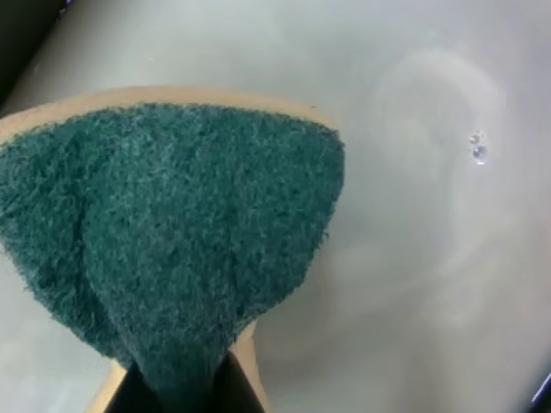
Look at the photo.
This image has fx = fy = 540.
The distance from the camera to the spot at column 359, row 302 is 6.2 inches.
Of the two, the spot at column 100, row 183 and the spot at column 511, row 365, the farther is the spot at column 511, row 365.
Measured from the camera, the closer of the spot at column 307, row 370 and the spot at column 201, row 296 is the spot at column 201, row 296.
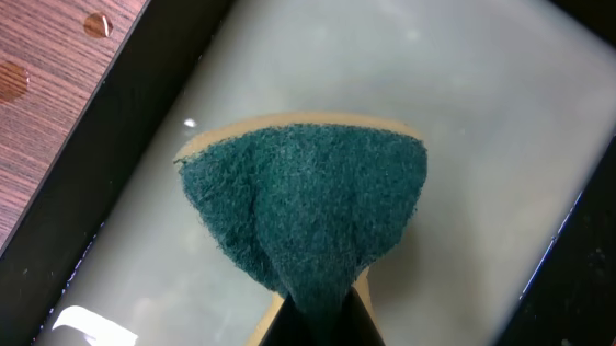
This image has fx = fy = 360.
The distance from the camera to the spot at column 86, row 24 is 5.6 inches.
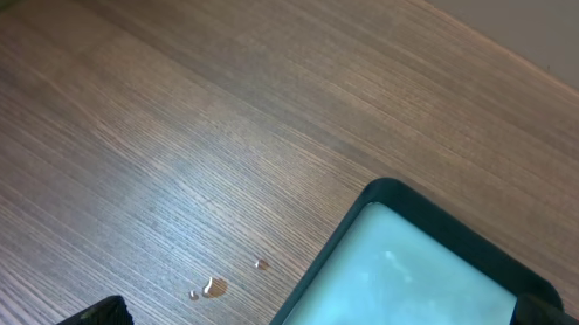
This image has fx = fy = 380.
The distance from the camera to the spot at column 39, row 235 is 12.5 inches.
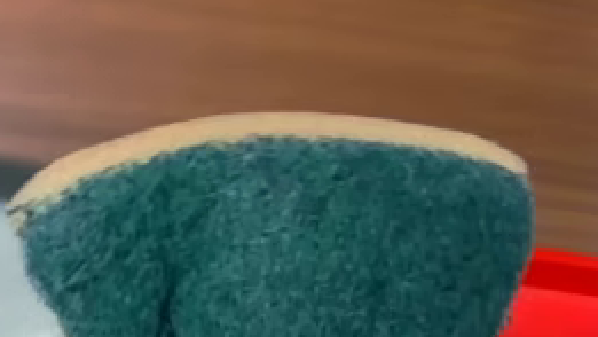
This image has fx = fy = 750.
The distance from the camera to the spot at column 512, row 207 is 3.2 inches.
